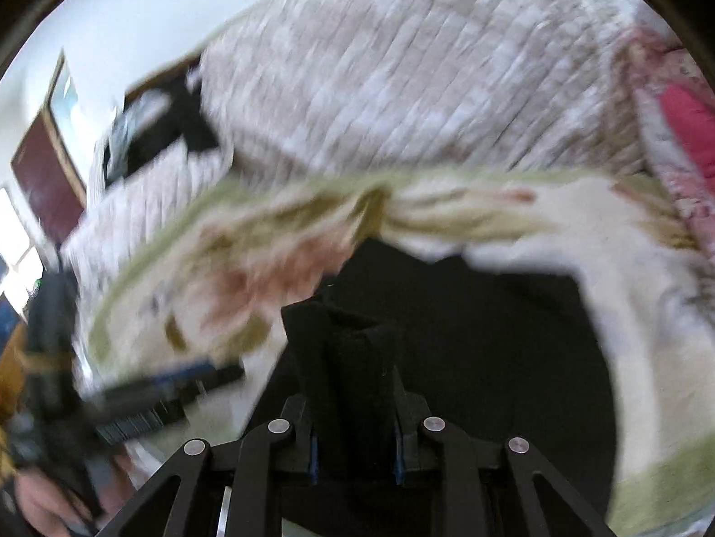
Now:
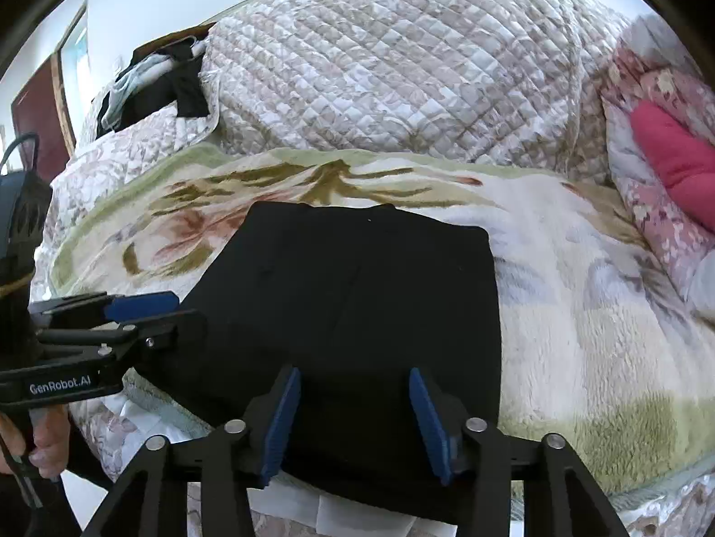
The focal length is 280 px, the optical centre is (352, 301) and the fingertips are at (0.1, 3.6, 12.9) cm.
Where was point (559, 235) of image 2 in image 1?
[625, 259]
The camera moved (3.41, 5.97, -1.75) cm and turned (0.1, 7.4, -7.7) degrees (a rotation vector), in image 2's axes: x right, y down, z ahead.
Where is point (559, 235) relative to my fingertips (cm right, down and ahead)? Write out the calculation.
Match in image 1: (625, 259)
Lens distortion: too large to triangulate
Depth ≈ 21.7 cm
Right of the camera ≈ 20.7 cm
Down from the camera ≈ -6.6 cm
From the fingertips = (right, down, depth) − fingertips = (20.7, -6.6, 21.7) − (0.1, 3.6, 12.9) = (20.6, -10.2, 8.8) cm
Between the fingers? no
